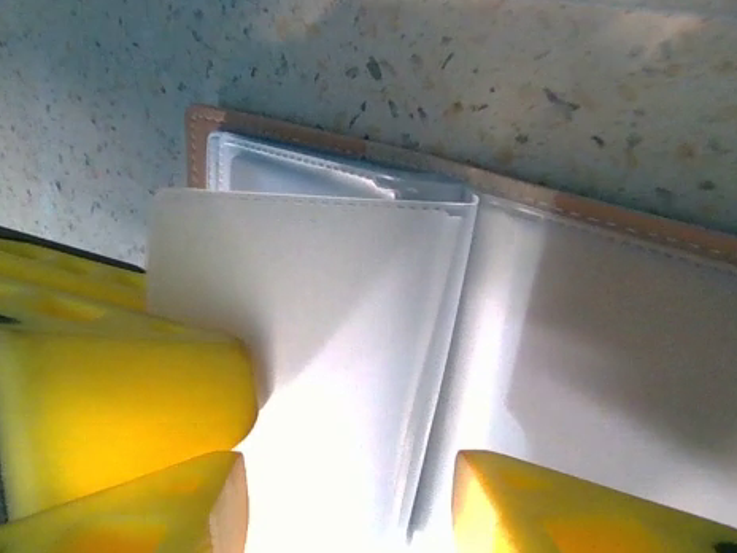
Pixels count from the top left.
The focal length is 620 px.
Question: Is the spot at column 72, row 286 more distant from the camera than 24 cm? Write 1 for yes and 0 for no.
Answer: 0

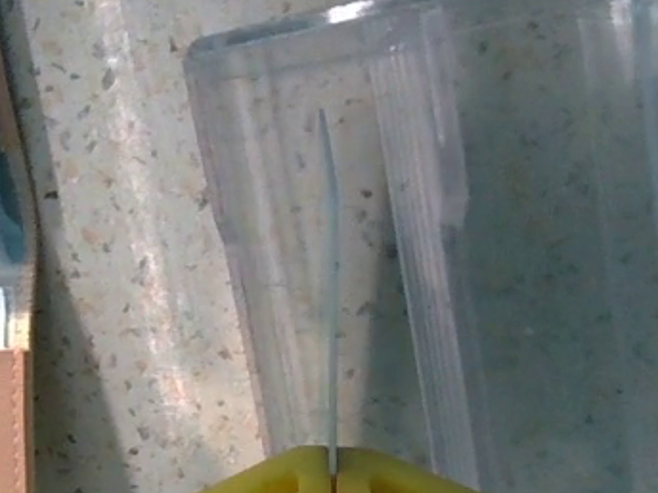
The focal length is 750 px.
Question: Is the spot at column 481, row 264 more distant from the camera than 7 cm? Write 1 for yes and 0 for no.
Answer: 1

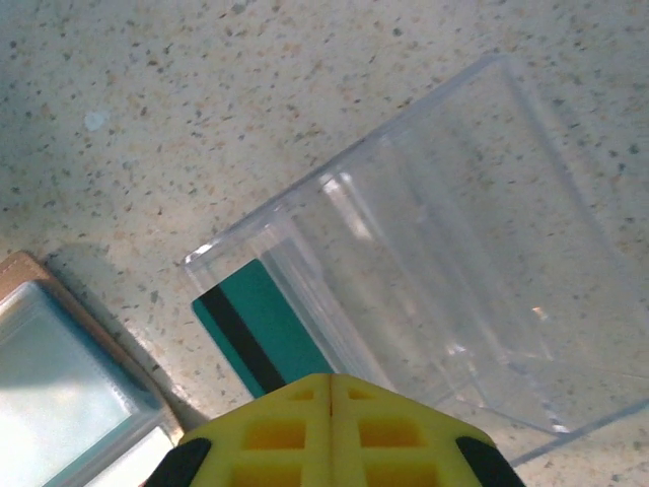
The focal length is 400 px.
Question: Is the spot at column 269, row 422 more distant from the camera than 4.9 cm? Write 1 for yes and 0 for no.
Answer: 1

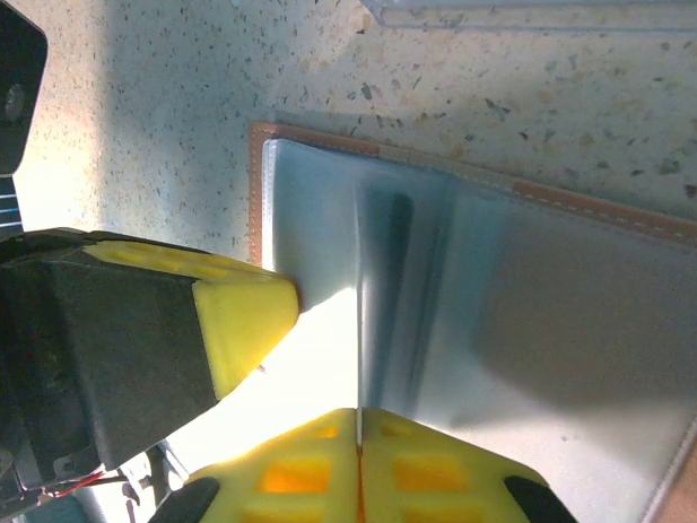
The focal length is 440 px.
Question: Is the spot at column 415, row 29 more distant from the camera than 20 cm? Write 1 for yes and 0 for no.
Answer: 0

